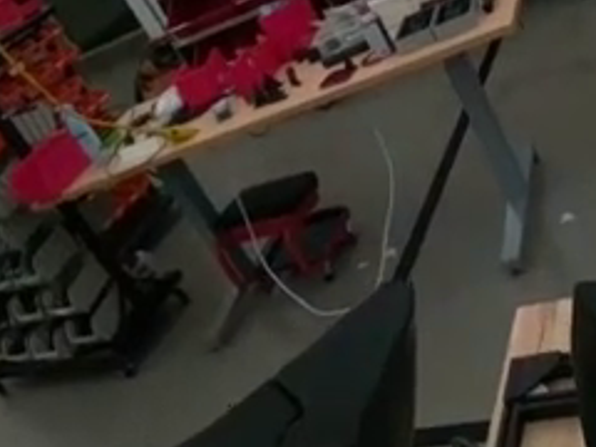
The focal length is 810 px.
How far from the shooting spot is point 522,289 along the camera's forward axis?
2.528 meters

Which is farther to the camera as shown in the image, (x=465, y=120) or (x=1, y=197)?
(x=465, y=120)

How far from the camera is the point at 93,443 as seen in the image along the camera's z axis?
10.225ft

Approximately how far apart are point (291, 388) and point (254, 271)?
336.6cm

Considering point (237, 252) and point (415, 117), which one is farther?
point (415, 117)

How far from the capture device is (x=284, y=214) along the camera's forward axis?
3.301 metres

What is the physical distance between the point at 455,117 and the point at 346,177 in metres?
0.612

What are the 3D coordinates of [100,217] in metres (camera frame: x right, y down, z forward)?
(-0.833, -0.032, 3.673)

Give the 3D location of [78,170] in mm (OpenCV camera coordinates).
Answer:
(-800, -204, 3165)

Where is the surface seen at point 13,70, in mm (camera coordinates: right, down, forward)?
(-1061, -586, 3246)

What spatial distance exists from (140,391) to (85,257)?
605mm

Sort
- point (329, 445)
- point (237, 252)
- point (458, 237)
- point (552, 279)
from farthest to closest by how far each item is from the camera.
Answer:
point (237, 252), point (458, 237), point (552, 279), point (329, 445)

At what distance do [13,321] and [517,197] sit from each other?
2.102 m

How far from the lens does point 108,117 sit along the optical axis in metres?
3.327

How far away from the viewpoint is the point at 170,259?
4.189 metres

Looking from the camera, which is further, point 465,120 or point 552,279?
point 465,120

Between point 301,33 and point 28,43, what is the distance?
1334 mm

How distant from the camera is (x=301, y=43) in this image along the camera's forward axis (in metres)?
3.009

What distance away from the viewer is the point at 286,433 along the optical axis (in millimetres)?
67

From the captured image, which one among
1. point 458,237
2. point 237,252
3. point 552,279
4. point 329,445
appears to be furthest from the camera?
point 237,252

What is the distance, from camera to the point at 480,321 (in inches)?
99.04

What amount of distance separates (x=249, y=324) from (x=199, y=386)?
13.05 inches

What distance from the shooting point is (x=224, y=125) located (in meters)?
2.730
